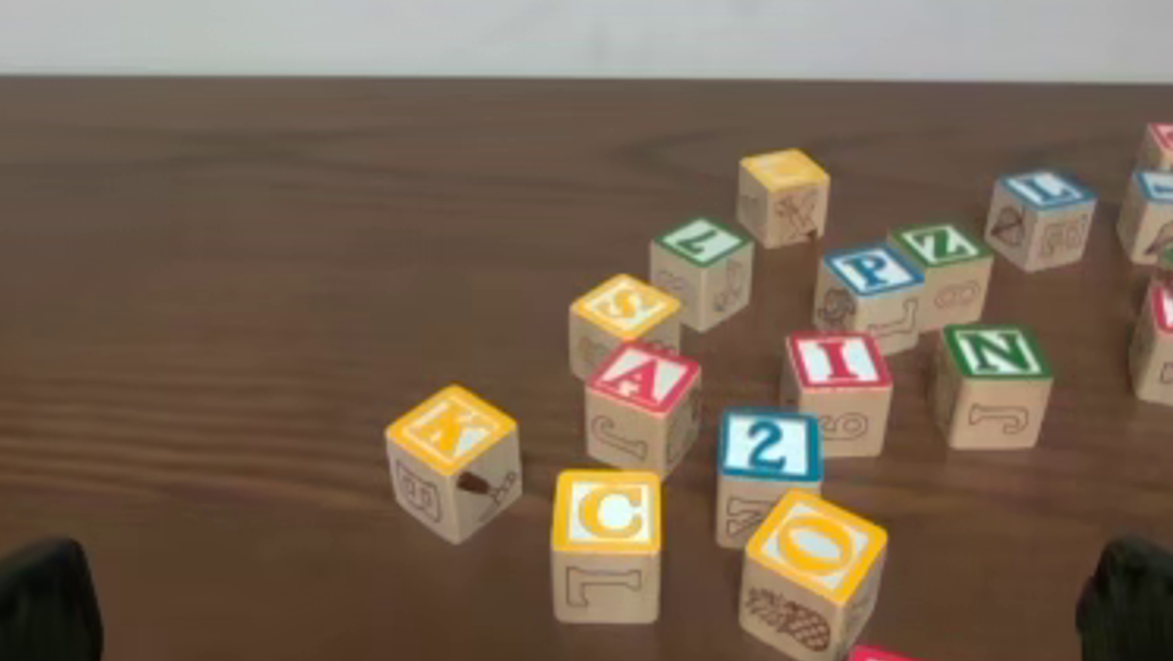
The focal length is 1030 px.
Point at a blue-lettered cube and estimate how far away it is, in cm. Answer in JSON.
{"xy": [772, 439], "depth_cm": 30.4}
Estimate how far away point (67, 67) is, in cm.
65.9
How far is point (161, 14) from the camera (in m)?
0.632
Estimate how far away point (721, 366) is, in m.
0.380
